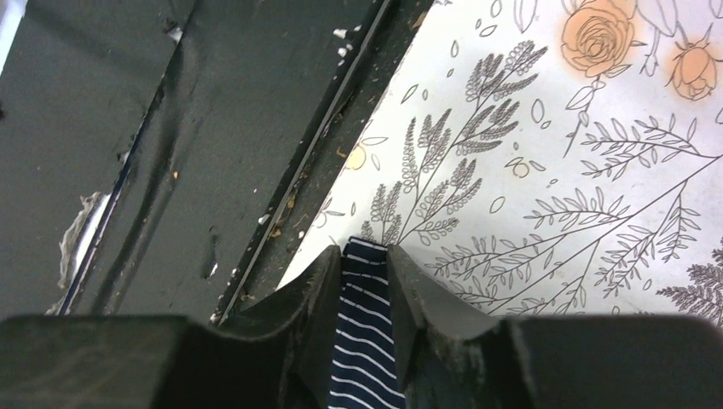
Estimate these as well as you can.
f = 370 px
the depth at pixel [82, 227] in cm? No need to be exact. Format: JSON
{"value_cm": 15}
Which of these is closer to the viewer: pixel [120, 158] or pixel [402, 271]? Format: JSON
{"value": "pixel [402, 271]"}
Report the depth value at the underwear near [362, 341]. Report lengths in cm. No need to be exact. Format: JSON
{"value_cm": 15}
